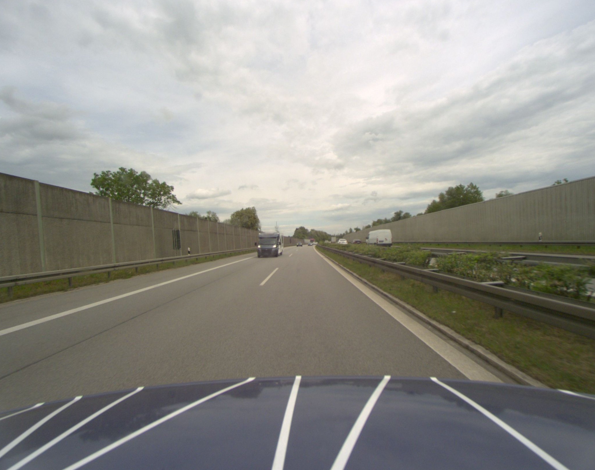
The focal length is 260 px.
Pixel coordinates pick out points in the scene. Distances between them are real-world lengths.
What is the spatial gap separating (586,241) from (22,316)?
26.5m

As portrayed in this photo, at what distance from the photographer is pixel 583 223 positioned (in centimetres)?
1631

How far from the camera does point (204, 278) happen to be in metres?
12.6

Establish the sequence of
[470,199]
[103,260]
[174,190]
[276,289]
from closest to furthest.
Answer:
1. [276,289]
2. [103,260]
3. [174,190]
4. [470,199]

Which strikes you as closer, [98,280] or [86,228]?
[98,280]

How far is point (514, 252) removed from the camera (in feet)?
61.2

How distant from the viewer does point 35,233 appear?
10436 mm

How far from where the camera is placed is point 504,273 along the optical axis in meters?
4.82

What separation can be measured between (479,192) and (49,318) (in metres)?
86.1

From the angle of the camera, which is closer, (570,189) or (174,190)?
(570,189)

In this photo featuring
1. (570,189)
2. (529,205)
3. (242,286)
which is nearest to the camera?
(242,286)

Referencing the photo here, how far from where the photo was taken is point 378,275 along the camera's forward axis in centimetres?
1011

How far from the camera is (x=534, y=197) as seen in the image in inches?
778

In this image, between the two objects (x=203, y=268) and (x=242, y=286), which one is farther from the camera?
(x=203, y=268)

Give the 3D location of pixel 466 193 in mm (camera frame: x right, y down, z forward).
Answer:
(44483, -10824, 69761)

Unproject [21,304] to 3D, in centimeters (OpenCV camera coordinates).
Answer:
(-822, 209, 779)

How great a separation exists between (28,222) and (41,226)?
520 mm

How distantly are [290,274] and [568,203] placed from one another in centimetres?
1901

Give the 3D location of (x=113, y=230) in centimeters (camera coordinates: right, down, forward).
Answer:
(-1028, -21, 1470)

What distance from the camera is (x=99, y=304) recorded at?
7506mm

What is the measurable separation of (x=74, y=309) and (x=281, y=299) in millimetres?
5521

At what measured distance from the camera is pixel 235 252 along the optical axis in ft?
116

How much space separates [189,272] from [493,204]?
26131 mm
